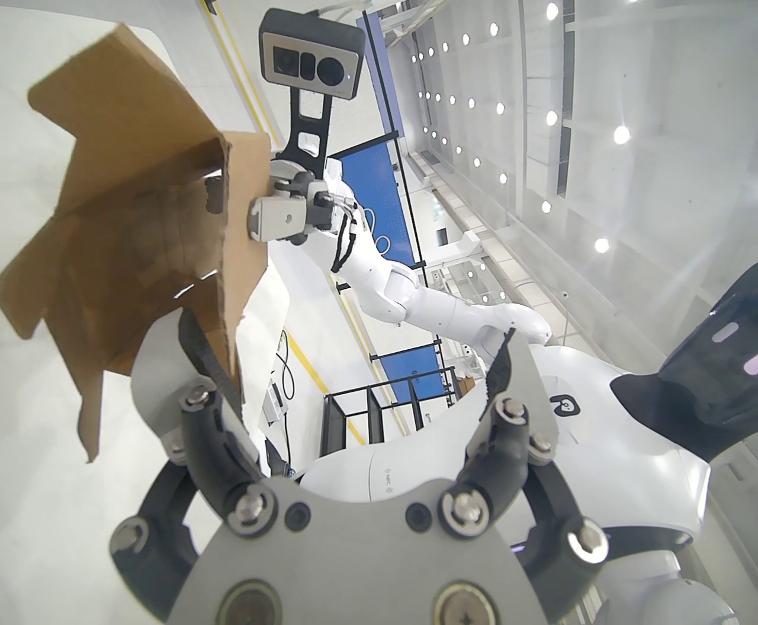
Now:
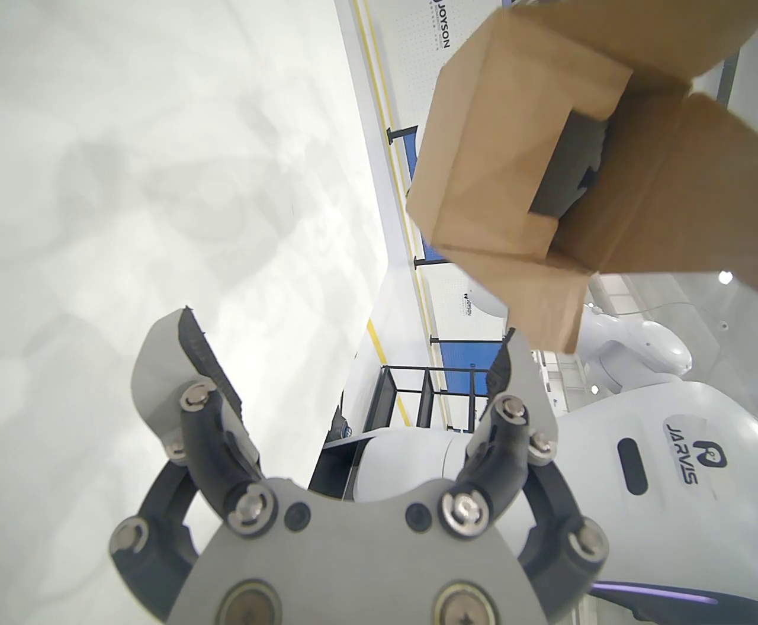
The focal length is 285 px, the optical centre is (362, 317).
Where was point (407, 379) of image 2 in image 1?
[353, 402]
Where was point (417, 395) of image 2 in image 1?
[364, 416]
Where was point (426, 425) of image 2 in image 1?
[380, 440]
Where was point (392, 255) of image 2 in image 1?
[312, 286]
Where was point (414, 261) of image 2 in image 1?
[337, 287]
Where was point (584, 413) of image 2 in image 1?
[470, 395]
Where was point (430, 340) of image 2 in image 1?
[369, 358]
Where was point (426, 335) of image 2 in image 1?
[364, 354]
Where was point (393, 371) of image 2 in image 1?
[337, 398]
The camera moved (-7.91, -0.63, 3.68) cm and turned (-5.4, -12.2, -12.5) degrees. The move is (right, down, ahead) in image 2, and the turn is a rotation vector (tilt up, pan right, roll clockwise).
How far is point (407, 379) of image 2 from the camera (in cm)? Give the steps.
Same point in image 1: (353, 402)
Lens distortion: small
With the camera's turn undone = (353, 402) rotated by (5.4, 12.2, 12.5) degrees = (398, 377)
Shift in x = 398 - 407 = -9 px, too small to triangulate
Depth ~ 276.5 cm
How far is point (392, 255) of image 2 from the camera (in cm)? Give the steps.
Same point in image 1: (312, 286)
Lens distortion: small
With the camera's turn undone = (312, 286) rotated by (5.4, 12.2, 12.5) degrees = (383, 256)
Shift in x = 383 - 392 = -9 px, too small to triangulate
Depth ~ 276.6 cm
